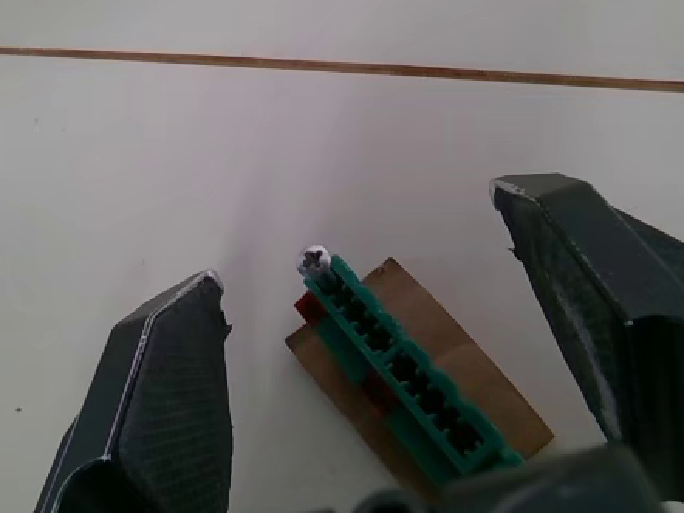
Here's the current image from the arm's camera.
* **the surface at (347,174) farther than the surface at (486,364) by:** 1.2 inches.
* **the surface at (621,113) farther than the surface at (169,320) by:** 2.1 inches.
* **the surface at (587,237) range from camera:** 2.9 inches.
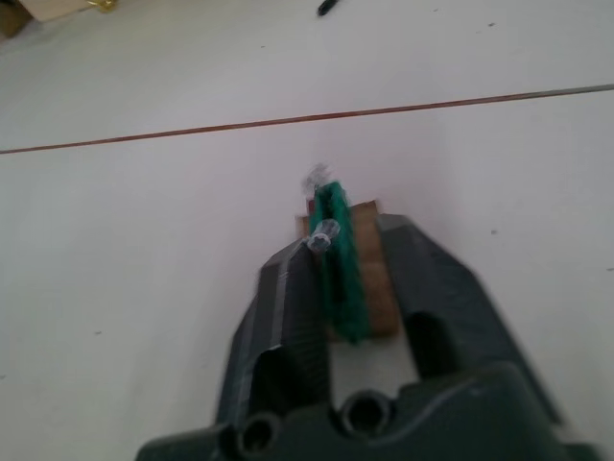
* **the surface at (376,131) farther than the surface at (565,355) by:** 2.4 inches.
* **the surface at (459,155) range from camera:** 5.0 inches.
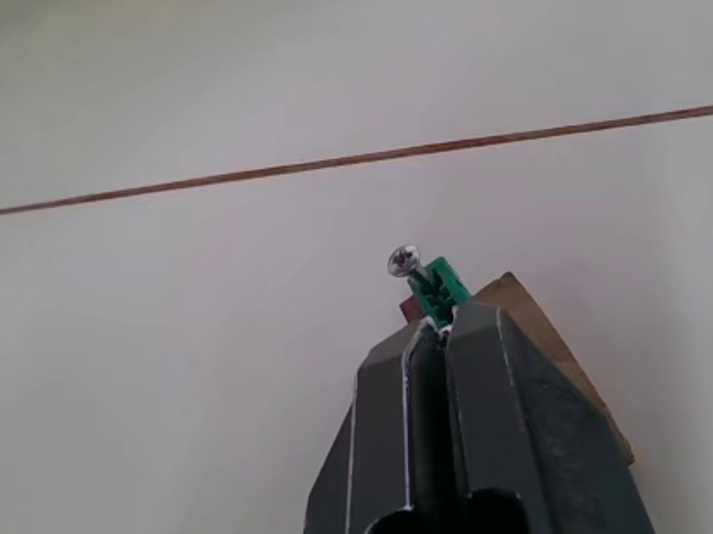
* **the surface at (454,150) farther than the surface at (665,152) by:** 1.1 inches.
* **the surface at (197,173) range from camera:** 8.4 inches.
